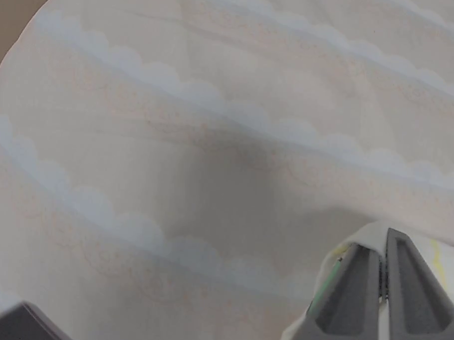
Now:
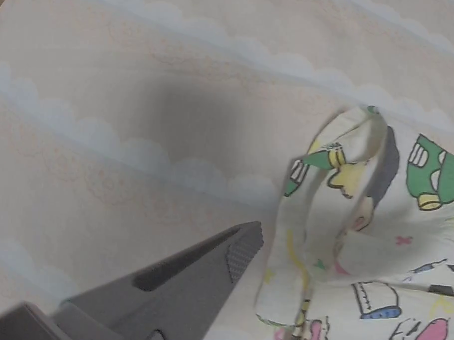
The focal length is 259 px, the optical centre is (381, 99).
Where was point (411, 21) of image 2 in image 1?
[427, 72]
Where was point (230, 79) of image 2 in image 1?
[228, 149]
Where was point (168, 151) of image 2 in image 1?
[163, 226]
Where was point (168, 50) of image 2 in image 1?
[163, 116]
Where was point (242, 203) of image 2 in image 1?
[240, 284]
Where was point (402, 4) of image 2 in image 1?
[417, 53]
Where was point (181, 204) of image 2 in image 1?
[177, 282]
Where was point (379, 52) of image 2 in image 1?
[391, 111]
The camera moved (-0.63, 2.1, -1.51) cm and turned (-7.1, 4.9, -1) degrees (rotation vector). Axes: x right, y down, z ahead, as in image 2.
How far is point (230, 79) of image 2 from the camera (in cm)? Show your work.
In image 1: (228, 149)
Lens distortion: too large to triangulate
Estimated depth: about 13.1 cm
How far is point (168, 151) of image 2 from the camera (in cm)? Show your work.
In image 1: (163, 226)
Lens distortion: too large to triangulate
Estimated depth: about 10.3 cm
